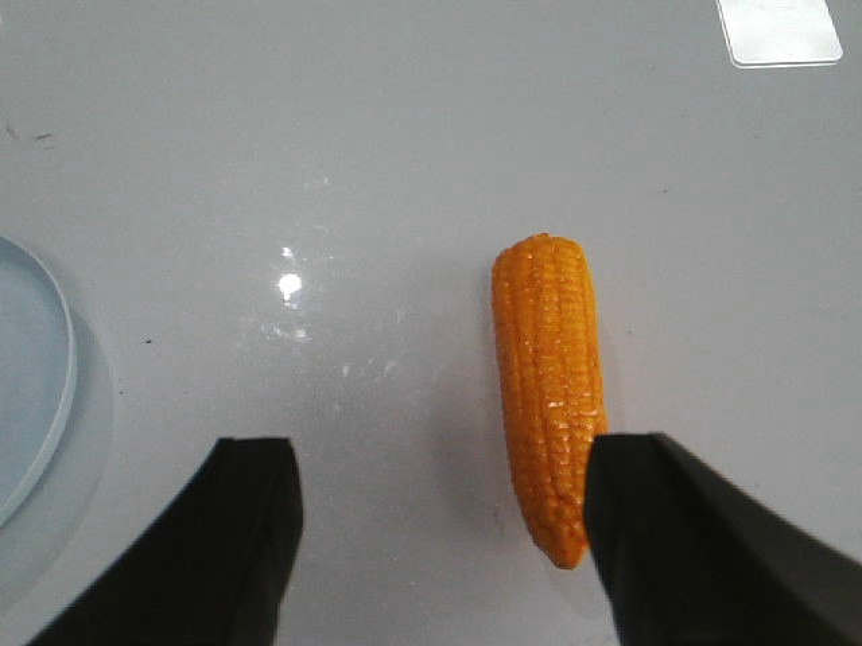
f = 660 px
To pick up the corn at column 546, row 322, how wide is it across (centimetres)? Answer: 3.8
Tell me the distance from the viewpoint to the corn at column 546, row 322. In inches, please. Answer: 10.6
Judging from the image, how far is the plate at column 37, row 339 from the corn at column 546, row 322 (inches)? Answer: 9.7
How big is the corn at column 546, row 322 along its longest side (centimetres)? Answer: 13.4
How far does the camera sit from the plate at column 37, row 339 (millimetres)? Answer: 327
